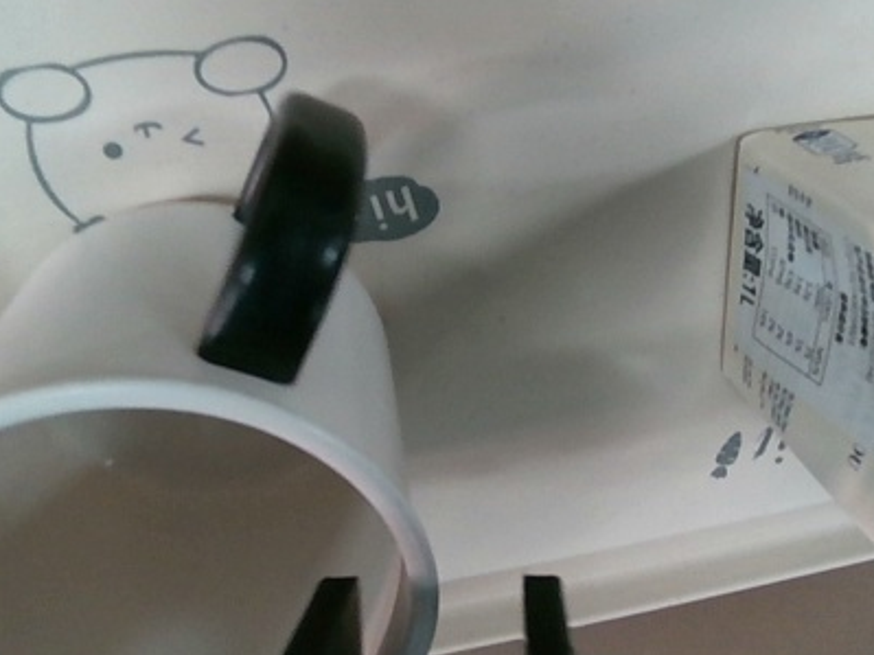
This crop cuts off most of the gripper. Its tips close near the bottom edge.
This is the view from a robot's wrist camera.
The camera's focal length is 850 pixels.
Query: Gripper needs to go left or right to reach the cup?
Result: Left
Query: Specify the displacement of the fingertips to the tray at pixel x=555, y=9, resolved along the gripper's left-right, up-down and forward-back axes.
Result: Right by 23 millimeters, up by 125 millimeters and forward by 34 millimeters
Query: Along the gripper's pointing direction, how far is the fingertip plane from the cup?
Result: 35 millimeters
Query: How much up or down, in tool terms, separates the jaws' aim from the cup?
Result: Up by 9 millimeters
